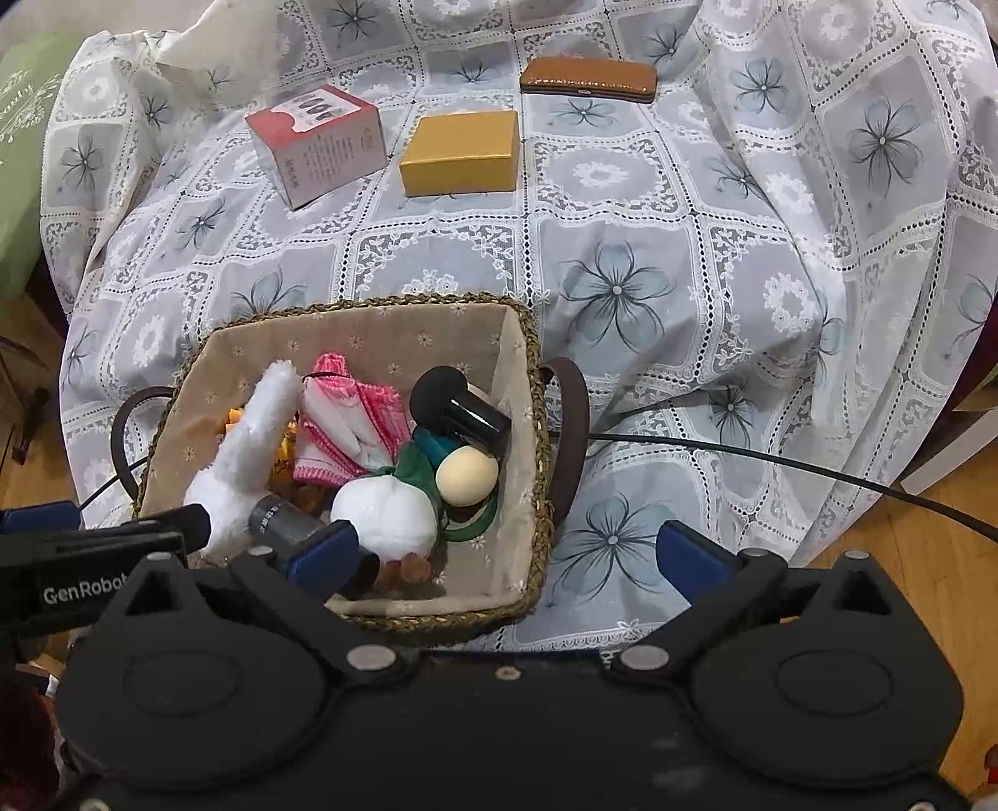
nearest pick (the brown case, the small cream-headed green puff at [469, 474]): the small cream-headed green puff
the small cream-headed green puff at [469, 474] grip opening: 31 millimeters
